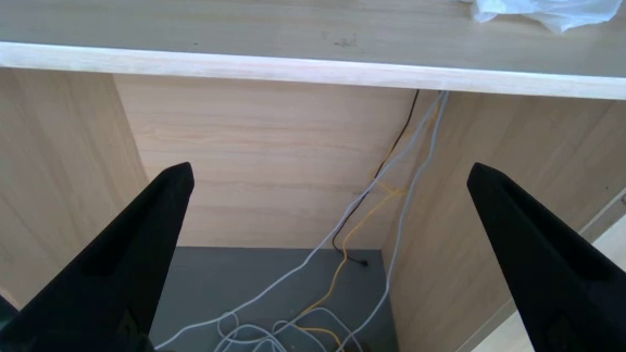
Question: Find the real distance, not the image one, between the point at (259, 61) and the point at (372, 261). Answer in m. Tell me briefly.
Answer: About 1.092 m apart.

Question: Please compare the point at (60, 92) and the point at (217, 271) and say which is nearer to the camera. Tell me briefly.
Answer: Pretty sure it's the point at (60, 92).

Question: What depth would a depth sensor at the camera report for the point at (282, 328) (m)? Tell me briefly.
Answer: About 1.093 m.

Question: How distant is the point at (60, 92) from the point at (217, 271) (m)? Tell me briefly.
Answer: Roughly 0.749 m.

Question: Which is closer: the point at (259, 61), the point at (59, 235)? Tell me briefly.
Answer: It's the point at (259, 61).

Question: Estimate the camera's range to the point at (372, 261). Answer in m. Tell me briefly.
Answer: The point at (372, 261) sits about 1.261 m away.

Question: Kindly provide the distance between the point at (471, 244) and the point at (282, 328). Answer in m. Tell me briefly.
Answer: About 0.652 m, straight-line.

